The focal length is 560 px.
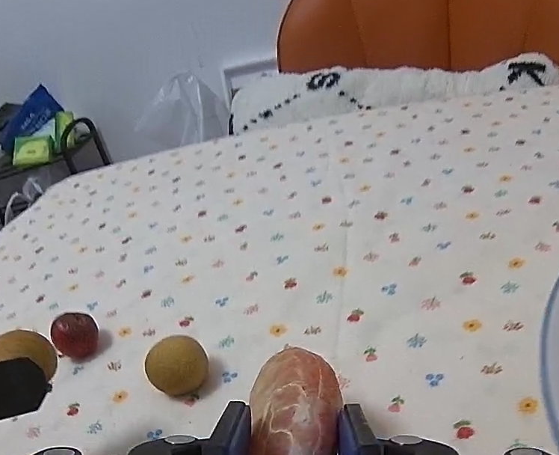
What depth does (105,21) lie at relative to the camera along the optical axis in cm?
167.8

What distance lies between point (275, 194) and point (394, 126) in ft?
0.38

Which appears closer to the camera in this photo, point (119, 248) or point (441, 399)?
point (441, 399)

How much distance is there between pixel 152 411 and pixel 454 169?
0.23 m

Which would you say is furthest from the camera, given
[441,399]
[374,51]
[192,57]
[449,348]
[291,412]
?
[192,57]

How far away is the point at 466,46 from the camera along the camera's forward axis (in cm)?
71.2

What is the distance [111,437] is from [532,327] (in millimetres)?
185

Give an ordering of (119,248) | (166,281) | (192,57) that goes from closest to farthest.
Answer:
(166,281)
(119,248)
(192,57)

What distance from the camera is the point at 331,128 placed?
1.494ft

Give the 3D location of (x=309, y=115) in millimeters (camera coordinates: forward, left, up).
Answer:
(725, -38, 147)

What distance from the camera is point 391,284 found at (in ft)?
0.85

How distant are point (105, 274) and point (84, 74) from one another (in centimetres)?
163.8

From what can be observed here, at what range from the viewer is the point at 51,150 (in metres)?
1.72

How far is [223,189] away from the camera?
406mm

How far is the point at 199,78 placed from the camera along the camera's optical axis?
172.7 centimetres

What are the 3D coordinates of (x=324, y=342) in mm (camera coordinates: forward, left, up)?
(240, -20, -50)

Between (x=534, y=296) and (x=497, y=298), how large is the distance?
17mm

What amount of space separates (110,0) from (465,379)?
1754 mm

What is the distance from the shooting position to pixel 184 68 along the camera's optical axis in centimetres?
173.1

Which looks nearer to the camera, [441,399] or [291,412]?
[291,412]

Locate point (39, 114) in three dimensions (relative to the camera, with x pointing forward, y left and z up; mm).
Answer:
(1785, 829, 402)

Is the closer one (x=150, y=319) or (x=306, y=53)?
(x=150, y=319)

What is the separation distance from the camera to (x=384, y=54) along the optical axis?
77.3 centimetres
